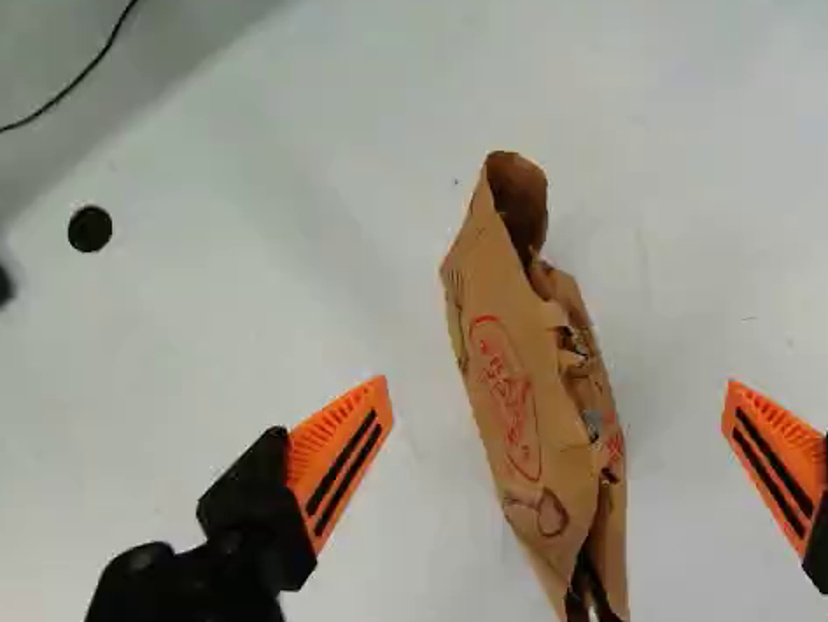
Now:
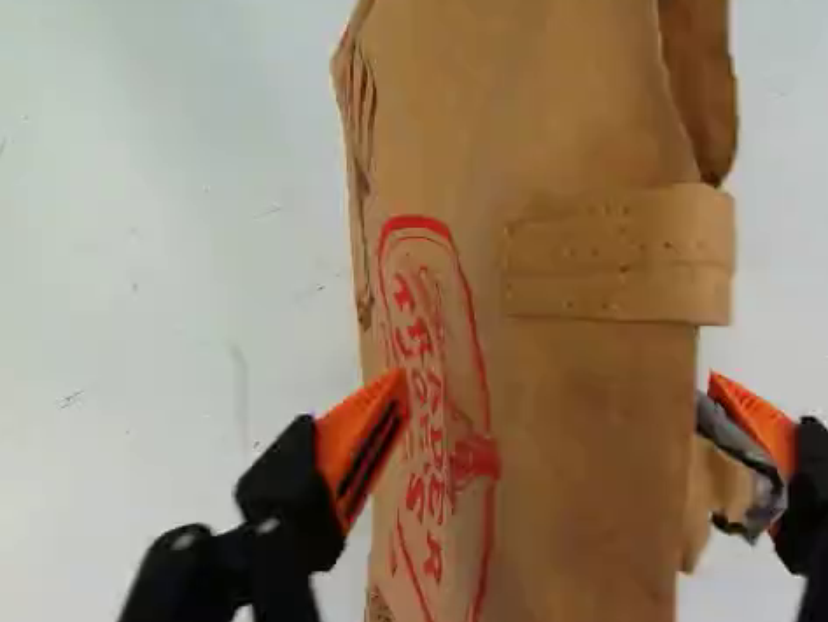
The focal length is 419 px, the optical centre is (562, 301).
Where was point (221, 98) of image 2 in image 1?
[366, 279]
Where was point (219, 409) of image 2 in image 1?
[401, 440]
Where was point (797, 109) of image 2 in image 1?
[671, 186]
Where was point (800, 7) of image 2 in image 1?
[656, 129]
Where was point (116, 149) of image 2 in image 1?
[321, 319]
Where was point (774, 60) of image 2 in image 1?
[649, 164]
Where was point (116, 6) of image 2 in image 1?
[303, 248]
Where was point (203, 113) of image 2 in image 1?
[360, 289]
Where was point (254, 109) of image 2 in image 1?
[383, 280]
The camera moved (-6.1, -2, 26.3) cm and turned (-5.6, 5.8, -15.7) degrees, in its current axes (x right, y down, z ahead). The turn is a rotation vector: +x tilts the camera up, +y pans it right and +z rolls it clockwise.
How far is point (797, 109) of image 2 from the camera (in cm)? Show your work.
Same point in image 1: (671, 186)
Lens distortion: small
Corrected for the turn = (671, 186) rotated by (5.6, -5.8, 15.7) degrees = (662, 173)
Disparity in x = 662 − 797 = -135 px
Pixels from centre = 662 − 562 = 100 px
Depth = (focal length × move right − pixels from centre × move ahead) / disparity = (419 × (-6.1) − 100 × 26.3) / (-135) = (-2555.9 − 2630) / (-135) = -5185.9 / (-135) = 38.4 cm
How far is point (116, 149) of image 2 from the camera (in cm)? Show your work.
Same point in image 1: (321, 319)
Lens distortion: too large to triangulate
Estimated depth ≈ 30.9 cm
